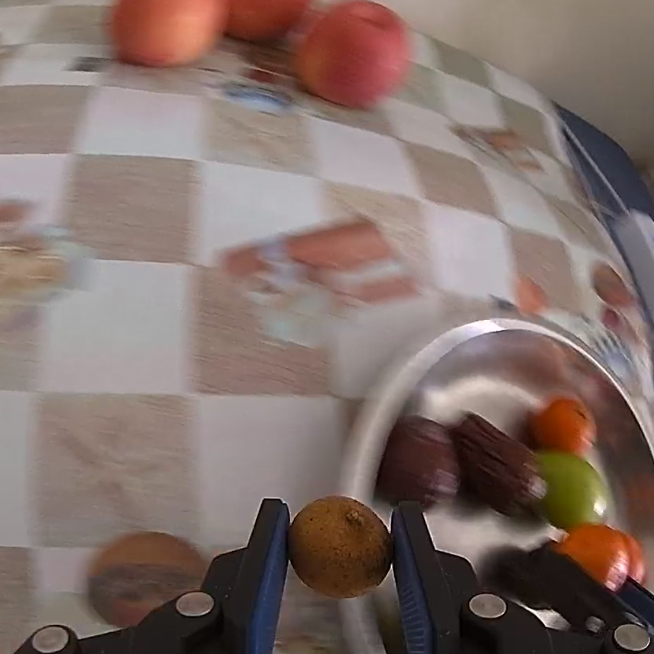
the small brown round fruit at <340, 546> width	2.6 cm
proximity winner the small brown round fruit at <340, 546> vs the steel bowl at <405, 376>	the small brown round fruit
